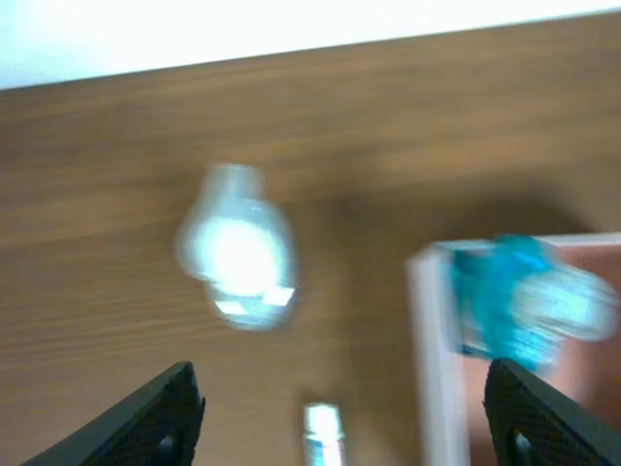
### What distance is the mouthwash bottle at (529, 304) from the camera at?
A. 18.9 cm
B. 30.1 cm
A. 18.9 cm

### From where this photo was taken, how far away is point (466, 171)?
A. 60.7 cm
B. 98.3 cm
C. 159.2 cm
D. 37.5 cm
D. 37.5 cm

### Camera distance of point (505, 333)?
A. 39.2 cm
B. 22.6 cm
B. 22.6 cm

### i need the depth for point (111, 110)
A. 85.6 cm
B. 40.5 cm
B. 40.5 cm

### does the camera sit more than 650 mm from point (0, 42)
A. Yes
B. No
B. No

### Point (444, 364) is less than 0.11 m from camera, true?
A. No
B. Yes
A. No

